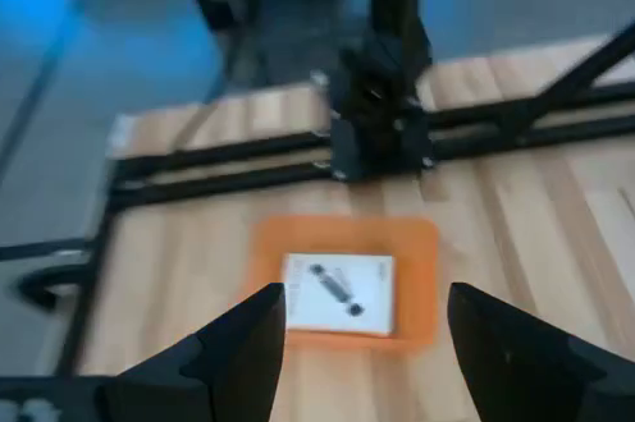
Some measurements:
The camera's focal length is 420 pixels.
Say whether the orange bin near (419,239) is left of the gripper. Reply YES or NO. NO
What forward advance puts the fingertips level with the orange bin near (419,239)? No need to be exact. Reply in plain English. 0.34 m.
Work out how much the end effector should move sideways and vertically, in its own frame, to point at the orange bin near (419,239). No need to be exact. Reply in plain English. Shift 0.08 m right and 0.11 m down.
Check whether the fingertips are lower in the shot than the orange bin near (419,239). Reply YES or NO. YES.
